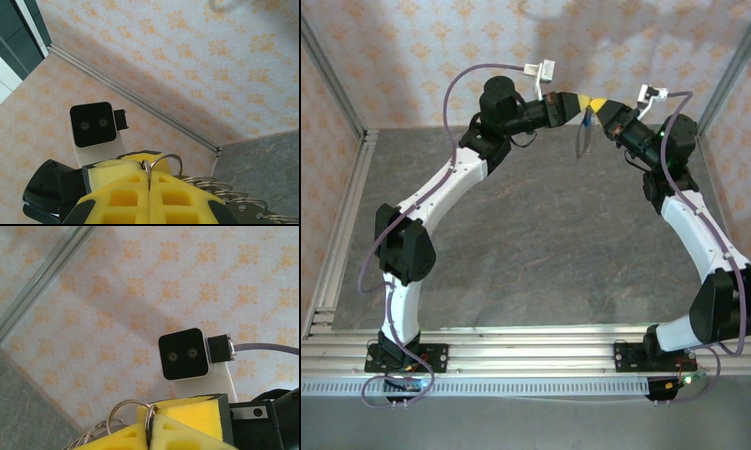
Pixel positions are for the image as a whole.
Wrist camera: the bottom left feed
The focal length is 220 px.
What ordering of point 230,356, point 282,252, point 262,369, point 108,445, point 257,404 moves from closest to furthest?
point 108,445, point 257,404, point 230,356, point 282,252, point 262,369

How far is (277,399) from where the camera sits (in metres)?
0.222

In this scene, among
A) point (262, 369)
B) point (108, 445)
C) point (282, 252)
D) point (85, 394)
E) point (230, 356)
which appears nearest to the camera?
point (108, 445)

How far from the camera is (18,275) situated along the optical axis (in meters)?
0.540

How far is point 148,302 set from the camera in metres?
0.586

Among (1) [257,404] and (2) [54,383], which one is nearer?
(1) [257,404]

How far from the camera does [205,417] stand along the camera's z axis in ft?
0.349

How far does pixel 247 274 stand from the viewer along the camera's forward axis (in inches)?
21.29

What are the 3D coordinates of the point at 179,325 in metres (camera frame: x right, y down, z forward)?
(0.079, -0.032, 0.585)

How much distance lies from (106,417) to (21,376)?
0.271 m

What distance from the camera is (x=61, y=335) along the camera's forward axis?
635 mm

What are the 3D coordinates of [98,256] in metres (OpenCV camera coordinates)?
(-0.134, -0.212, 0.584)

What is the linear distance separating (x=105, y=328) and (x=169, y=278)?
21.6cm

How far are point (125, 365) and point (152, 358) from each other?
0.267ft

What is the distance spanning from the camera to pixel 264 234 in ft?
1.709

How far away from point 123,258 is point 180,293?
171 millimetres

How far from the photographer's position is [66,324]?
2.057 ft

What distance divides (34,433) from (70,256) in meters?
0.455

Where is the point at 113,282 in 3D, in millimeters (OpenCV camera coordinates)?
(-96, -147, 590)

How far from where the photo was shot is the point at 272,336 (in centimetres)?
55.6

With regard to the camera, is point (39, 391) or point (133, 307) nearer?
point (133, 307)

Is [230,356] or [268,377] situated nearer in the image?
[230,356]

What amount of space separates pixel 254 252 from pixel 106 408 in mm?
575
